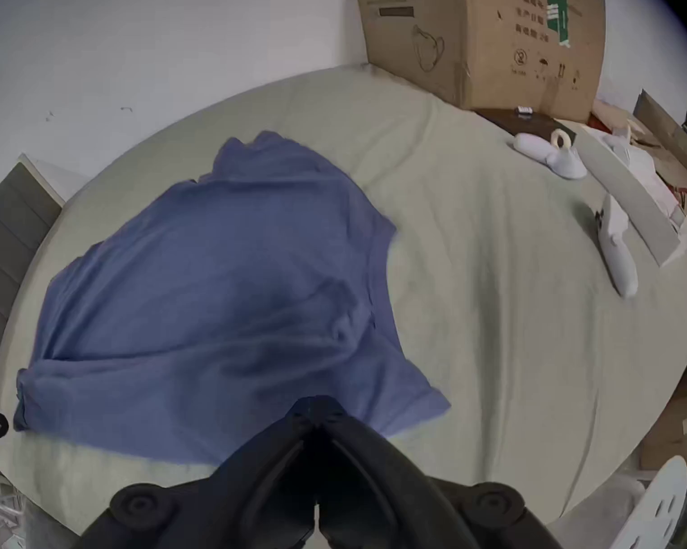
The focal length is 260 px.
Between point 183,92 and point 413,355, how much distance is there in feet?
3.527

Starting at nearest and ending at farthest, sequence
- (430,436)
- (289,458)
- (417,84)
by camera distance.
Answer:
(289,458) < (430,436) < (417,84)

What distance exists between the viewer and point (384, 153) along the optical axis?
1.097 ft

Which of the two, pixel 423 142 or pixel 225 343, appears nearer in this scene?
pixel 225 343

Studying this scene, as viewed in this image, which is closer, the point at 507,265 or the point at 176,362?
the point at 176,362

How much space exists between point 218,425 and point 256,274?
13.0 centimetres

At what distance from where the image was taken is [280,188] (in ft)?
0.909

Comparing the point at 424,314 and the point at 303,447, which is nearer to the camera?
the point at 303,447

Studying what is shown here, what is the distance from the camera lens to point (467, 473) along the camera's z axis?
12.7cm

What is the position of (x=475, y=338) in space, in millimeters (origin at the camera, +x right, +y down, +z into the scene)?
(105, 48, 181)

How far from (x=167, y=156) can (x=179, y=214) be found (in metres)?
0.394

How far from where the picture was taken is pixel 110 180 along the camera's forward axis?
0.552 m

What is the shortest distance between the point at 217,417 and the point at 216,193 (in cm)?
25.8

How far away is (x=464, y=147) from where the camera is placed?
0.335m

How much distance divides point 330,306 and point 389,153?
25.0cm

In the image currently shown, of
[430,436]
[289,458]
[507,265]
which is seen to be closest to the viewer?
[289,458]

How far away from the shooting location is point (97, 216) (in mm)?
425

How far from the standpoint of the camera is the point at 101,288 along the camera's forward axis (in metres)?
0.218

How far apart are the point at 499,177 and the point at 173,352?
0.419m

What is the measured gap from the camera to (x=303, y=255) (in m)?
0.227

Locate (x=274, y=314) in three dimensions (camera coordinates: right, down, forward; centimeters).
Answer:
(-5.4, 3.2, 19.6)

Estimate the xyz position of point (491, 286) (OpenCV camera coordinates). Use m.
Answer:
(0.132, 0.008, 0.205)

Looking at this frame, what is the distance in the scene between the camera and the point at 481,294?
0.662 feet
